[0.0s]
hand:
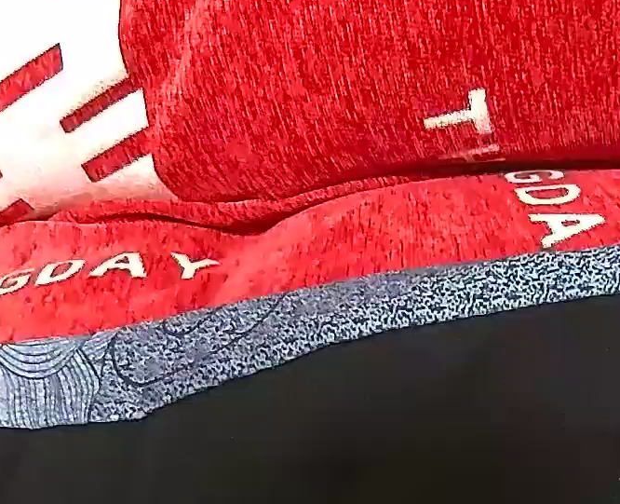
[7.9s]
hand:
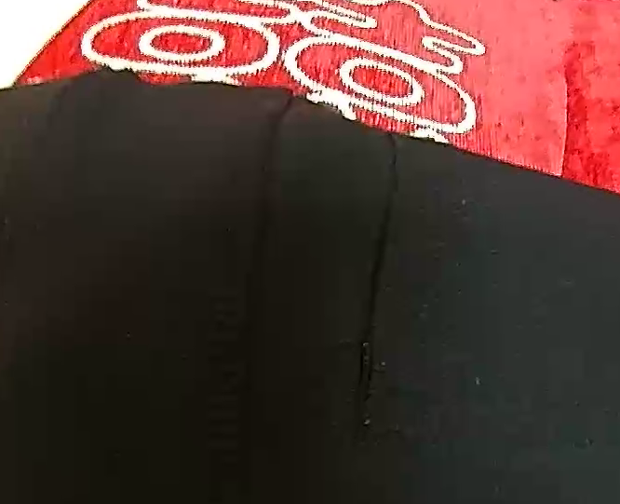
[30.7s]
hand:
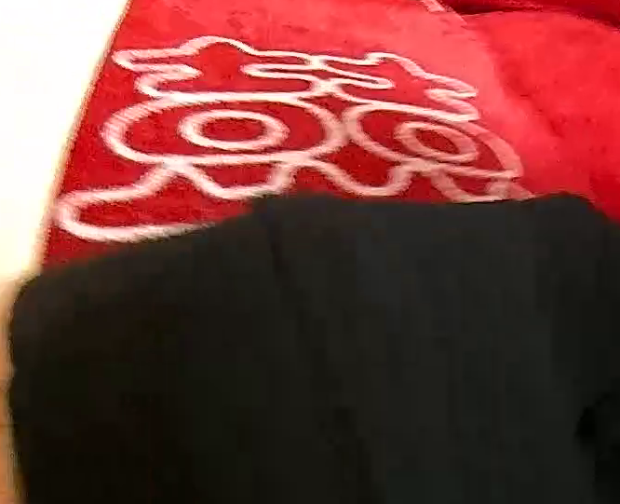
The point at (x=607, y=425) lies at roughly 11 centimetres from the camera.
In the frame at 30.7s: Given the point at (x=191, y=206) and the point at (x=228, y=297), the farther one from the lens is the point at (x=191, y=206).
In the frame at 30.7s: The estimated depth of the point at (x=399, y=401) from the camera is 10 centimetres.
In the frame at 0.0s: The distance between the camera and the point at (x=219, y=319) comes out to 21 centimetres.
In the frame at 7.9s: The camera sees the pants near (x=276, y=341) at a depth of 11 centimetres.
